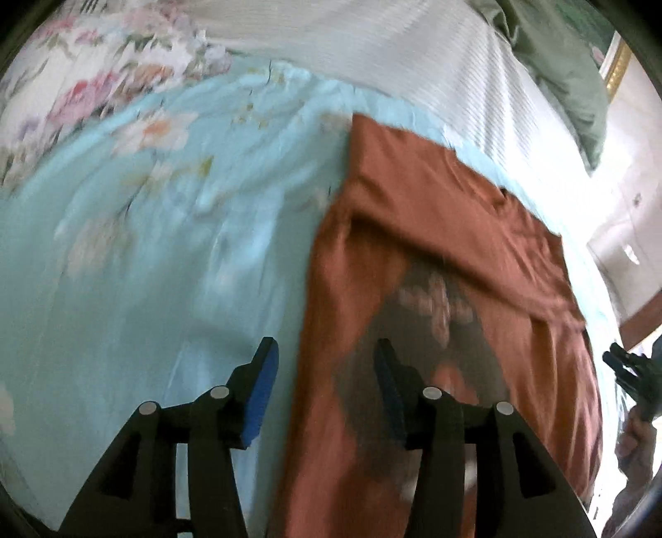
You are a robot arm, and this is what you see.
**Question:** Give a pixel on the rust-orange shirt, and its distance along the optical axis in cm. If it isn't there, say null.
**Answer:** 435,232, 20.7 cm

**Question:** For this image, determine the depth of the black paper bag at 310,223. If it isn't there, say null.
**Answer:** null

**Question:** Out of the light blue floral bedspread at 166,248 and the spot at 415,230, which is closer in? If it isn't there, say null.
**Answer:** The light blue floral bedspread at 166,248, I think.

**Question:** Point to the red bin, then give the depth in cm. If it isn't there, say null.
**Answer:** null

